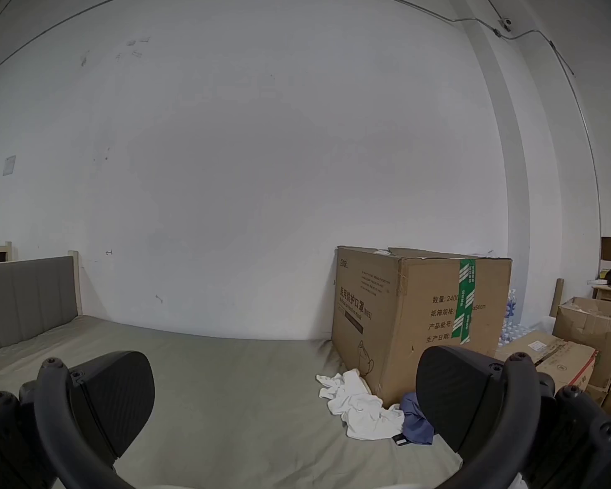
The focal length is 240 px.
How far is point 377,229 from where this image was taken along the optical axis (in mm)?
1238

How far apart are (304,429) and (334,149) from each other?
1.219 meters

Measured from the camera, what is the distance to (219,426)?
0.502 meters

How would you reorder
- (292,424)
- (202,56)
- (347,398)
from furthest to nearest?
(202,56)
(347,398)
(292,424)

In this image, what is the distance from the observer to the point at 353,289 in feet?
3.113

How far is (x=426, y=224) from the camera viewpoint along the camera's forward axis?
4.201 ft

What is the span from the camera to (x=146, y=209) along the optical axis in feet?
3.459

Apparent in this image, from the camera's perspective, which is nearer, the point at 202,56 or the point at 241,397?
the point at 241,397

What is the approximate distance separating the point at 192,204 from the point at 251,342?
29.86 inches

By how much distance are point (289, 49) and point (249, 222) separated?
3.605ft

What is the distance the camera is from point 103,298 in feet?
3.356

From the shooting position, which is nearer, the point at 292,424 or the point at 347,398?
the point at 292,424

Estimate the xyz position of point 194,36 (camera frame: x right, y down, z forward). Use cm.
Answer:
(-69.8, -135.4, 102.3)

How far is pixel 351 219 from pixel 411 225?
0.369 meters

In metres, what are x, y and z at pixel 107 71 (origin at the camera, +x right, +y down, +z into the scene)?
(-1.357, -1.196, 0.931)

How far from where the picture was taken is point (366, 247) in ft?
4.052

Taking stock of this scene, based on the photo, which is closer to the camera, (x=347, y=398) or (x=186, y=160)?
(x=347, y=398)

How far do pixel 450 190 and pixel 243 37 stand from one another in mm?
1629

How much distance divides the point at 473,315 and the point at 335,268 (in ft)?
2.325

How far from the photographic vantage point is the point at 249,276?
45.35 inches

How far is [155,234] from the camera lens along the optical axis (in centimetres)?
106.8

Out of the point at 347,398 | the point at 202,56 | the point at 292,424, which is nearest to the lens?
the point at 292,424

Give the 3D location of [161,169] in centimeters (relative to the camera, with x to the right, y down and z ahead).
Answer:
(-75.8, -39.3, 105.7)
